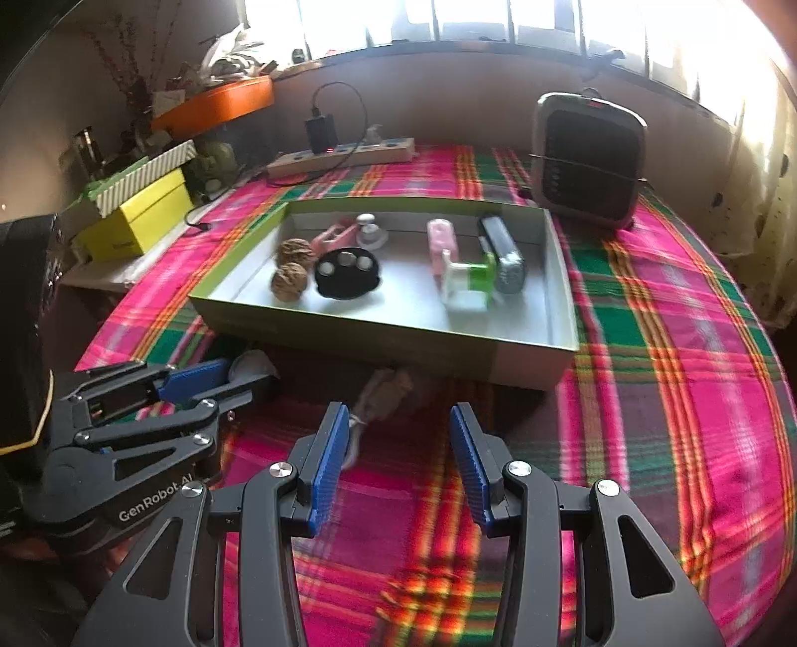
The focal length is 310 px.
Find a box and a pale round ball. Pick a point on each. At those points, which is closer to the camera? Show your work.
Box: pixel (474, 342), depth ~ 13.2 cm
Pale round ball: pixel (289, 281), depth ~ 19.8 cm
Depths: 13.2 < 19.8
Closer: box
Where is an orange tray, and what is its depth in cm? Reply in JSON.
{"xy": [208, 108], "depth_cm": 36.8}
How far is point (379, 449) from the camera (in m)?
0.14
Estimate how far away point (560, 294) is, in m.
0.16
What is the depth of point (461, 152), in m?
0.45
